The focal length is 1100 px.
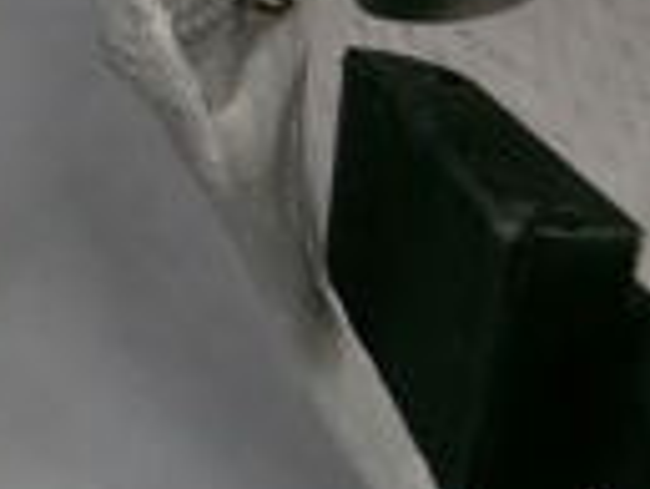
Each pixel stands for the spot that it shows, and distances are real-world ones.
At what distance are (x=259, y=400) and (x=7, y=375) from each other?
0.03 meters

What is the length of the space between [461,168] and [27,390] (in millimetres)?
60

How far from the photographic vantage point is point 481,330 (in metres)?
0.07

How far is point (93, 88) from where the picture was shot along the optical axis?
13.0 cm

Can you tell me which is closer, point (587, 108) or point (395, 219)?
point (395, 219)

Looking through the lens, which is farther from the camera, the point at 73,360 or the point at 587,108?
the point at 587,108

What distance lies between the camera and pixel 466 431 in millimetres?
77

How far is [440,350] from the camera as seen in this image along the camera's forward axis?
80 millimetres

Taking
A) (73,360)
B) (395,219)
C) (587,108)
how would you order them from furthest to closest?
1. (587,108)
2. (73,360)
3. (395,219)

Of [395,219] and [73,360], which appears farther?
[73,360]

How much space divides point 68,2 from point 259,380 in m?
0.05

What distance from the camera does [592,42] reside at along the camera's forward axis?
18.8 centimetres

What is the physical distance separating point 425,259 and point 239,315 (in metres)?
0.06

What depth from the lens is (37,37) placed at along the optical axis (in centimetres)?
12.5

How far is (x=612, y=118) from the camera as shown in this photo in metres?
0.19

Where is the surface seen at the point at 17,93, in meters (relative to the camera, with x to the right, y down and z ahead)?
(-0.035, -0.017, 0.123)

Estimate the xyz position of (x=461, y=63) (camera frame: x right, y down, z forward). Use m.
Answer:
(0.019, -0.026, 0.167)

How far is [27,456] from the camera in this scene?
0.382 ft

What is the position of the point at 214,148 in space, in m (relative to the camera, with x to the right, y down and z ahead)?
(-0.009, -0.008, 0.091)

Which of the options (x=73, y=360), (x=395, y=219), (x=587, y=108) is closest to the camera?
(x=395, y=219)

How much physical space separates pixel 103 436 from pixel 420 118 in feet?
0.19

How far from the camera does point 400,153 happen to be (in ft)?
0.28
